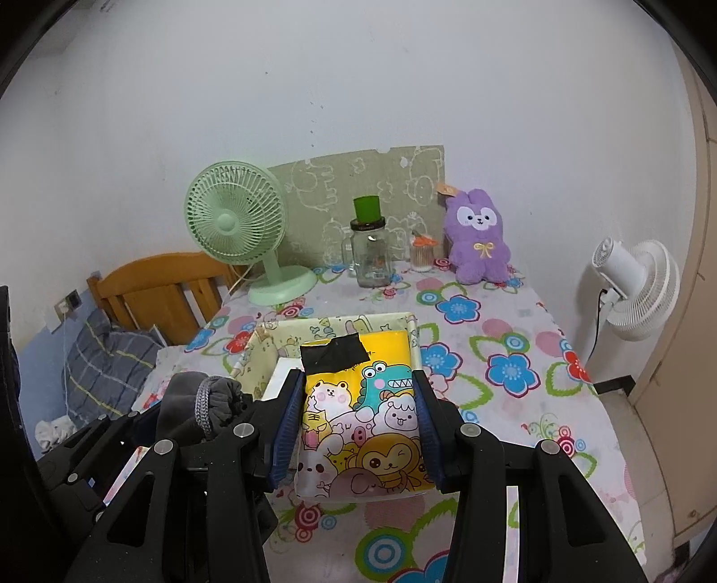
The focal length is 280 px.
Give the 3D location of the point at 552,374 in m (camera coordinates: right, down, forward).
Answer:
(0.275, 0.094, 0.309)

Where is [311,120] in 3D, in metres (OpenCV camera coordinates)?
(-0.105, -0.437, 0.535)

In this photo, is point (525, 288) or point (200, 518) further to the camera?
point (525, 288)

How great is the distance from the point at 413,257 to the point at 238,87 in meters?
0.629

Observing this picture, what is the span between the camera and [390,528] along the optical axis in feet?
0.642

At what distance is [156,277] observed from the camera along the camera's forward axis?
31.00 inches

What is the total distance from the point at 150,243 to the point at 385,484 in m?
1.029

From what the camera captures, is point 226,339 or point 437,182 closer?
point 226,339

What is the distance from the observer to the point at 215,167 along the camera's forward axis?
0.404 meters

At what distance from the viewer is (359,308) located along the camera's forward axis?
1.737 feet

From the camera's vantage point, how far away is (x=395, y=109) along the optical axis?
50.2 cm

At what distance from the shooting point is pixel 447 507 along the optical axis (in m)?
0.203

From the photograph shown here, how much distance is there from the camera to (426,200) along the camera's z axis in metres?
0.613

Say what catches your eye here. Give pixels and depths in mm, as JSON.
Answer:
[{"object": "yellow cartoon tissue pack", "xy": [363, 417], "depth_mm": 99}]

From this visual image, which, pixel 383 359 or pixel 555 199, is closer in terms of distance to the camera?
pixel 383 359

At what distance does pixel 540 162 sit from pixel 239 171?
26.82 inches

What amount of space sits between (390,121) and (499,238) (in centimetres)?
35.7

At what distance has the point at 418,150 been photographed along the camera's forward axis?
21.69 inches
